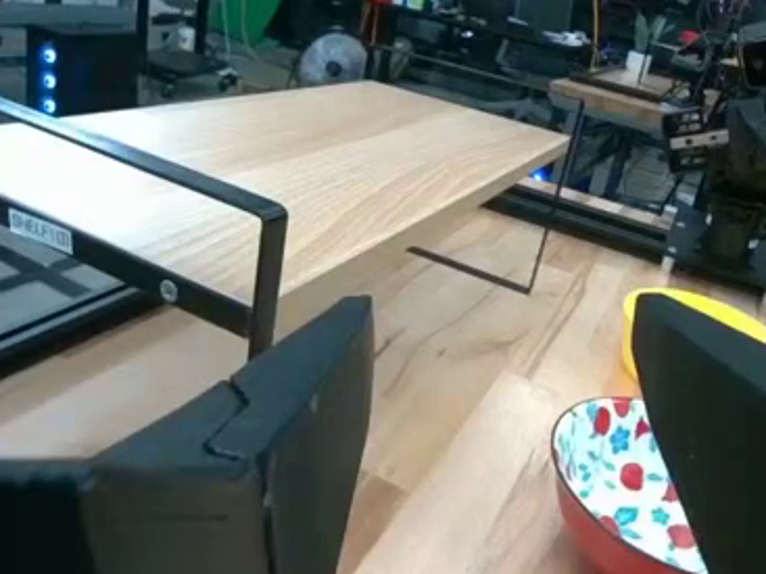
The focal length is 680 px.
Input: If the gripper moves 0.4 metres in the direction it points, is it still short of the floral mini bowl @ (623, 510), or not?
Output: Nope.
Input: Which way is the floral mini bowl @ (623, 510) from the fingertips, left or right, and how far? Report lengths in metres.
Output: 0.082 metres to the right.
